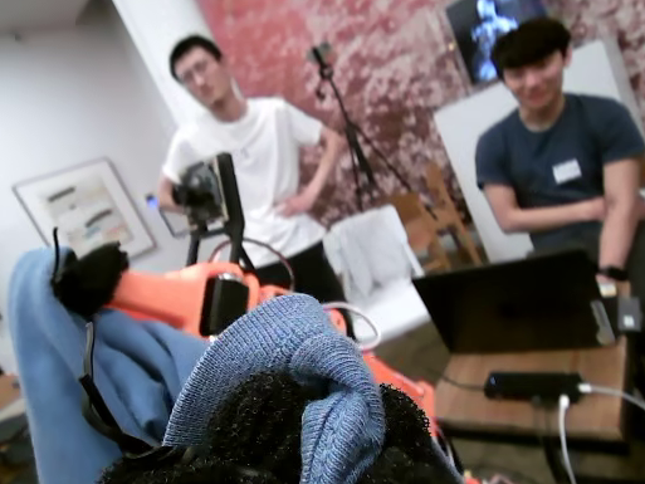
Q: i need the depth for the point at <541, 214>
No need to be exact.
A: 1220 mm
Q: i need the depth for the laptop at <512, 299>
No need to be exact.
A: 772 mm
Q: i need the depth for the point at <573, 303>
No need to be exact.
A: 727 mm
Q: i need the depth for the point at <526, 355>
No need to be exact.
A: 819 mm
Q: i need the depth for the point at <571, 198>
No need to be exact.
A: 1171 mm
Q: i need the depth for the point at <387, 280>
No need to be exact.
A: 1813 mm
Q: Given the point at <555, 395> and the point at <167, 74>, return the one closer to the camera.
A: the point at <555, 395>
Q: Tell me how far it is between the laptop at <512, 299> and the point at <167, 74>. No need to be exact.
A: 1712 mm
